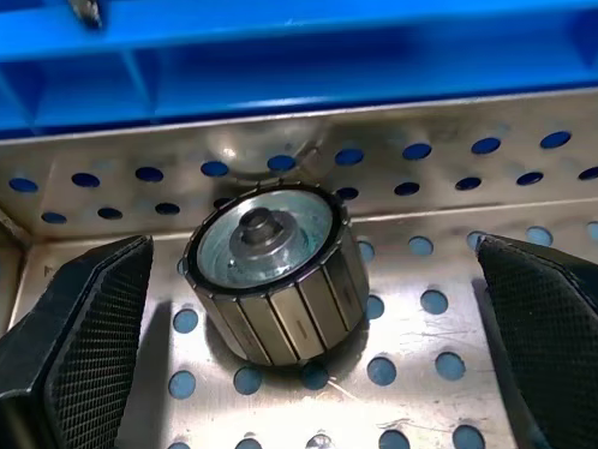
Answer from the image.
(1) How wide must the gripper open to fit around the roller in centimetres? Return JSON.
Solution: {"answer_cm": 3.2}
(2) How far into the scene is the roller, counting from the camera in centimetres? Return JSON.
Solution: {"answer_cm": 8.4}
